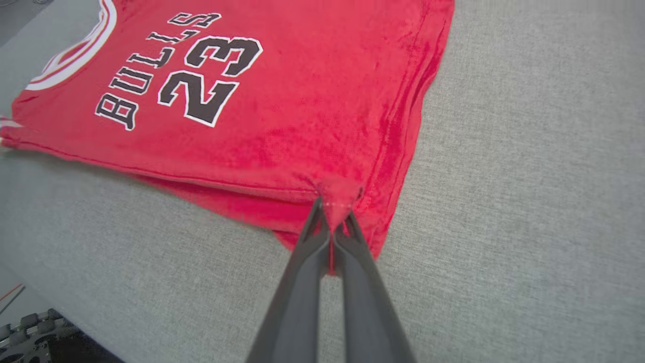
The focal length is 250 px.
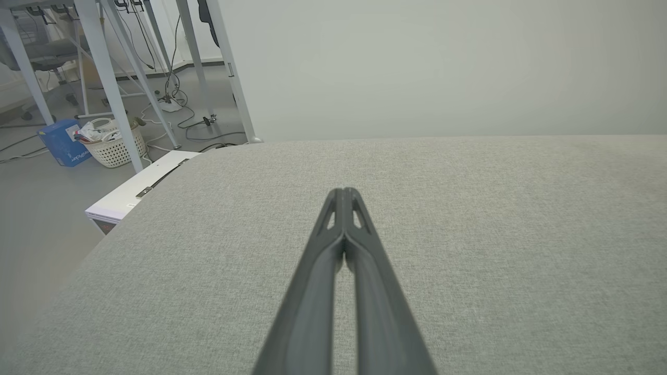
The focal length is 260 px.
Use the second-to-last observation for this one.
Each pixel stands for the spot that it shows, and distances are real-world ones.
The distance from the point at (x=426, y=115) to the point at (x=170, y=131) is twenty centimetres.
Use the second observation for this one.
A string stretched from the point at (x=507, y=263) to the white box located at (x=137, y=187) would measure eighty-eight centimetres.
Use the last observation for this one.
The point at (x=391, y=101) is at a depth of sixty-three centimetres.
